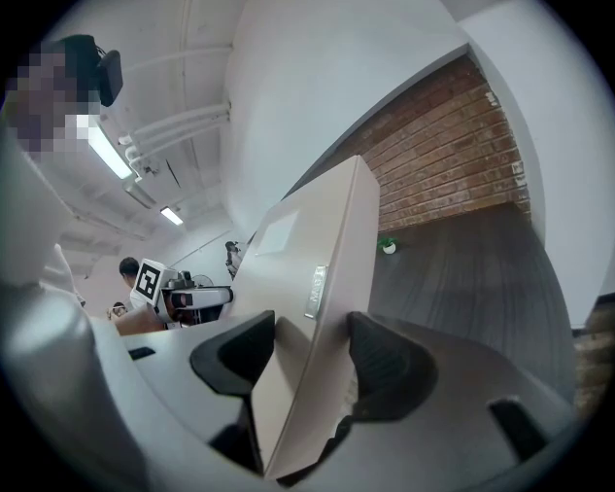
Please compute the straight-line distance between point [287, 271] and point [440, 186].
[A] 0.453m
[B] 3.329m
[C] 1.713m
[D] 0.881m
D
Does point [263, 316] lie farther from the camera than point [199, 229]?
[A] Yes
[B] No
B
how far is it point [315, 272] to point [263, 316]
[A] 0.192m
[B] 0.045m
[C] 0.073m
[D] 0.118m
B
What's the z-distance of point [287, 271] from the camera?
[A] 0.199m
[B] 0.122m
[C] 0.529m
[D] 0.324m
B
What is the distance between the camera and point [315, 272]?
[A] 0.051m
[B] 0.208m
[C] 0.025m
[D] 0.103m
D
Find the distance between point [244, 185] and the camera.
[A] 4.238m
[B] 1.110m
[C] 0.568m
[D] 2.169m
D
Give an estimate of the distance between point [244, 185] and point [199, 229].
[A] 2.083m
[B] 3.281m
B
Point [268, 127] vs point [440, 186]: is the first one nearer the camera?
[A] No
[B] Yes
A
